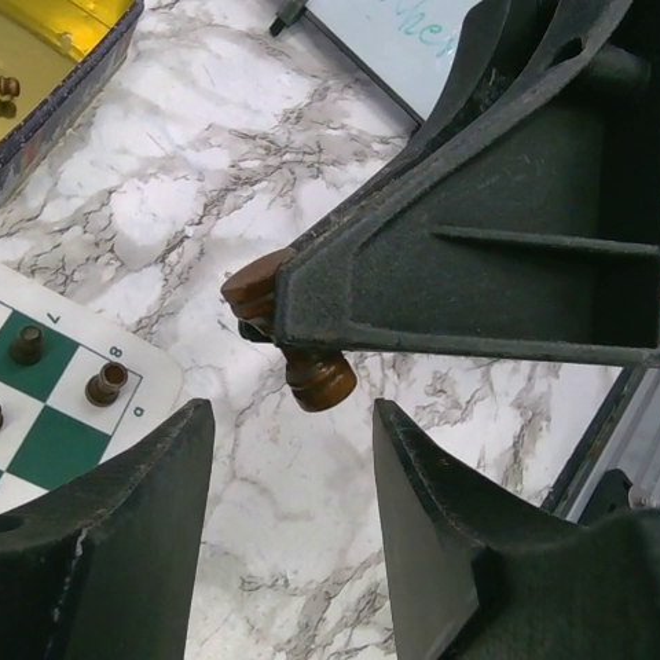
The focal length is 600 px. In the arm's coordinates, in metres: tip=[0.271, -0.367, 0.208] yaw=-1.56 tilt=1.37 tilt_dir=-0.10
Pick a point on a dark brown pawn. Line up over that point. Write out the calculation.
Dark brown pawn: at (102, 391)
Going straight down, the gripper lands at: (291, 412)
Error right in the image ≈ -0.017 m
Error up in the image ≈ 0.062 m
Image right, in the arm's axes = (cos(yaw), sin(yaw)) = (cos(-1.56), sin(-1.56)) = (0.011, -1.000)
Image up, in the arm's axes = (-sin(yaw), cos(yaw)) = (1.000, 0.011)
Move = error right × image right + error up × image up = -0.017 × (0.011, -1.000) + 0.062 × (1.000, 0.011) = (0.062, 0.018) m
Target = tip + move = (0.271, -0.367) + (0.062, 0.018) = (0.333, -0.349) m
Distance to move = √(0.062² + 0.018²) = 0.065 m
Lined up to begin with (within 0.02 m)? 0.065 ≥ 0.02, so no
